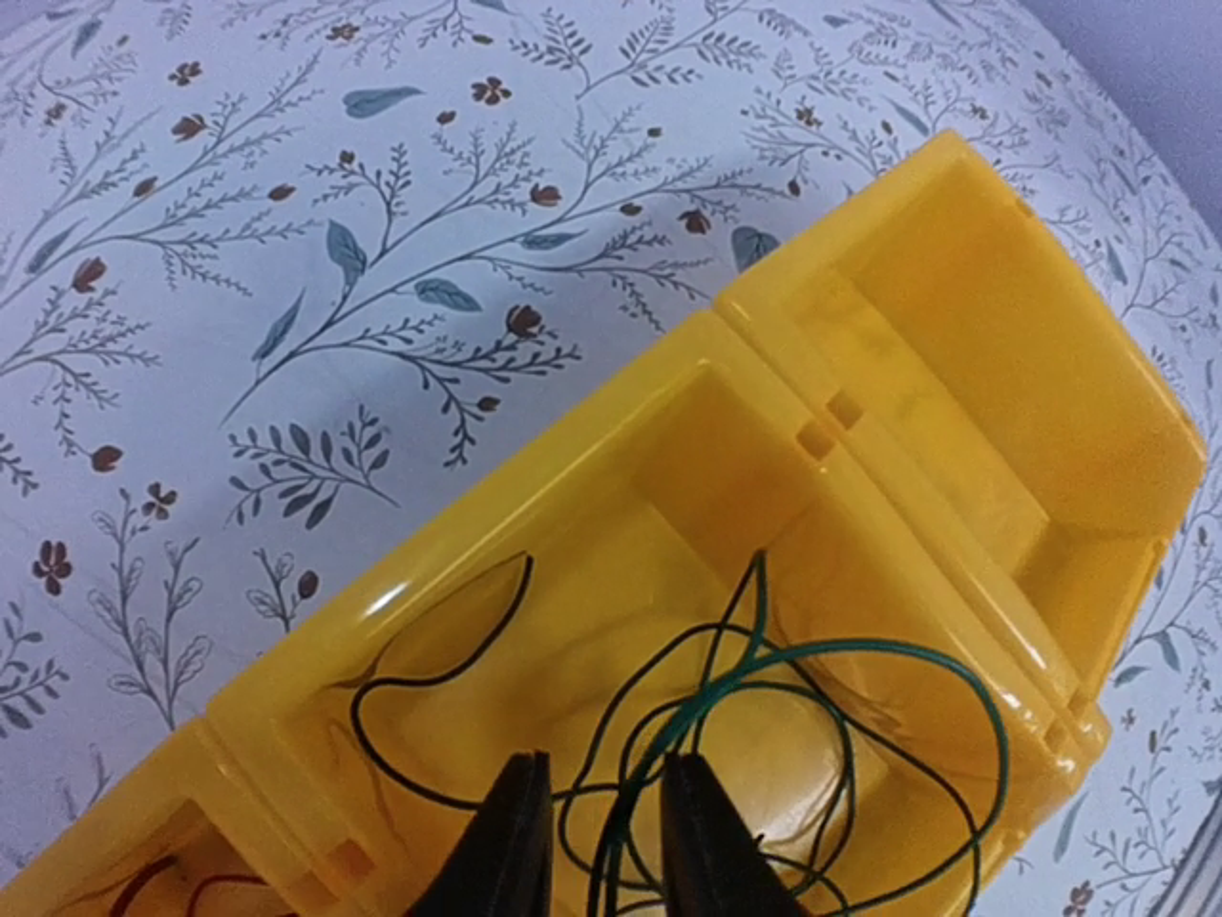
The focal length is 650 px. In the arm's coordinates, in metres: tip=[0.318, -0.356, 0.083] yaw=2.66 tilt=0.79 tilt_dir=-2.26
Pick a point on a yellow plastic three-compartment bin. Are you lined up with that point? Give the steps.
Yellow plastic three-compartment bin: at (909, 409)
Spot straight below the gripper: (551, 729)
Error right in the image ≈ 0.127 m
Error up in the image ≈ 0.102 m
Image right, in the arm's axes = (cos(yaw), sin(yaw)) = (cos(2.66), sin(2.66)) = (-0.886, 0.463)
Image up, in the arm's axes = (-sin(yaw), cos(yaw)) = (-0.463, -0.886)
Move = error right × image right + error up × image up = 0.127 × (-0.886, 0.463) + 0.102 × (-0.463, -0.886) = (-0.160, -0.032) m
New position = tip + move = (0.318, -0.356) + (-0.160, -0.032) = (0.158, -0.388) m
Length of the move = √((-0.160)² + (-0.032)²) = 0.163 m
Lined up (within 0.02 m)? 0.163 ≥ 0.02, so no
